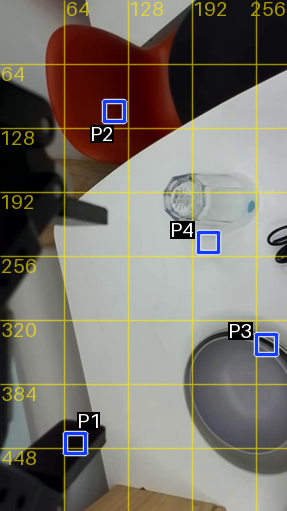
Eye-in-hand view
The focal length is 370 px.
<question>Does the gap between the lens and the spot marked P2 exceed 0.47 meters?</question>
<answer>Yes</answer>
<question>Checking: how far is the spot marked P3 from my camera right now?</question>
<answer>0.543 meters</answer>
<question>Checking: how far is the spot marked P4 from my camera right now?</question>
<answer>0.657 meters</answer>
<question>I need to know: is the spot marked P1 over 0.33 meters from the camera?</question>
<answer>No</answer>
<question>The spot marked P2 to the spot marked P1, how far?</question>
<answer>0.936 meters</answer>
